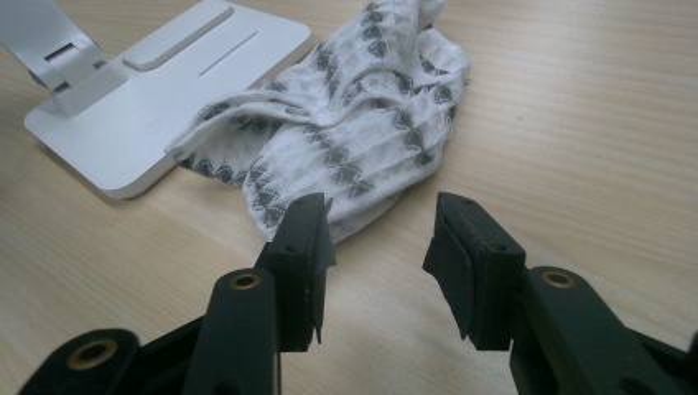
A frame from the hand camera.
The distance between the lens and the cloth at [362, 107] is 17 cm.
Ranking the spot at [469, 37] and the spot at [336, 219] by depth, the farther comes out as the spot at [469, 37].
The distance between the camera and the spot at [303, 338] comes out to 7 cm.
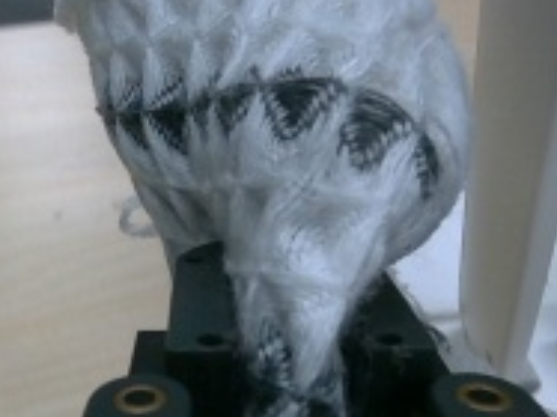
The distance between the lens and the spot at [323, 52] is 9 cm.
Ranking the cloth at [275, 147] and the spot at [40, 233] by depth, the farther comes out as the spot at [40, 233].
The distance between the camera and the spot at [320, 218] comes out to 8 cm.
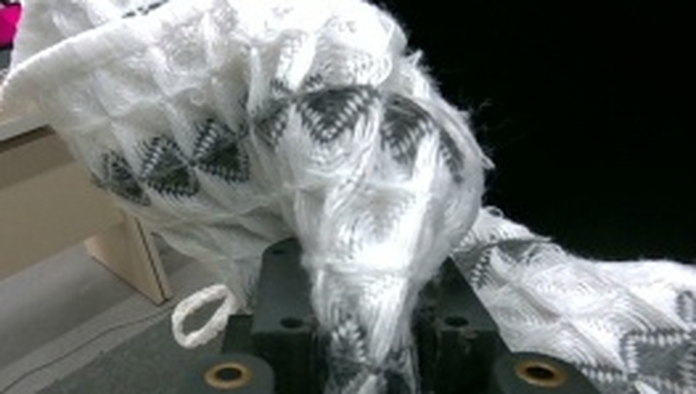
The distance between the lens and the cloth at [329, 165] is 9 cm.
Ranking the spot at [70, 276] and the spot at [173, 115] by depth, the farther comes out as the spot at [70, 276].
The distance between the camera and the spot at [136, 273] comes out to 190 cm.
